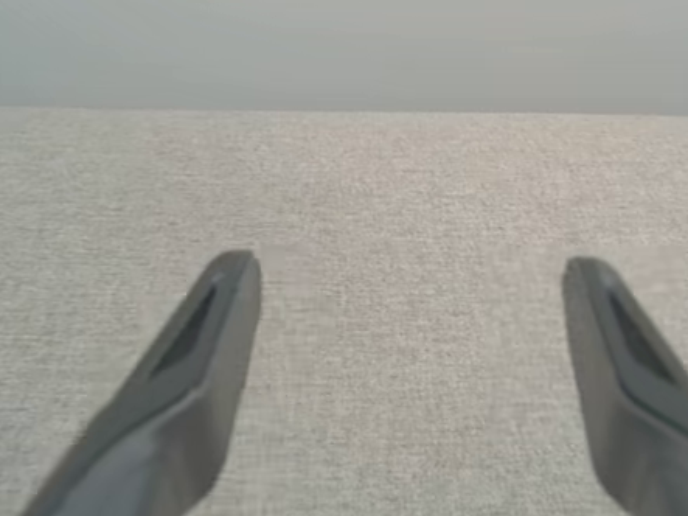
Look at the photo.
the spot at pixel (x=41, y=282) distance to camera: 28.2 centimeters
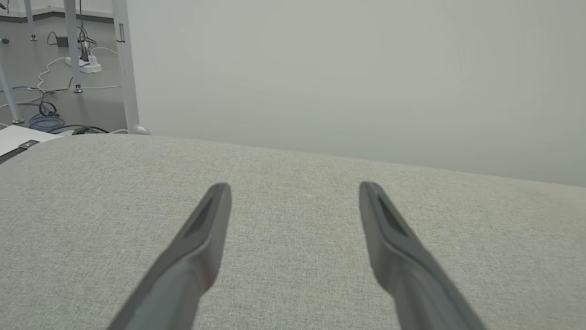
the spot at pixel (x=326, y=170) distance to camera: 43.3 centimeters
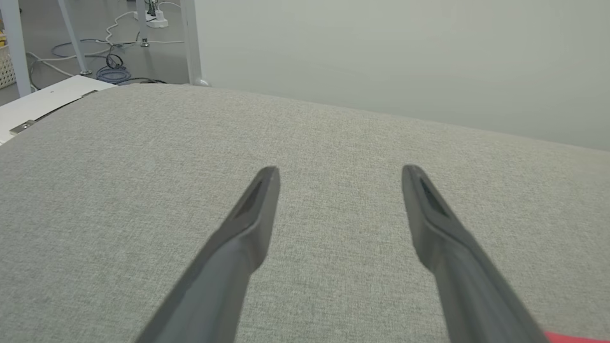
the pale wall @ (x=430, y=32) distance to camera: 53.3 centimeters
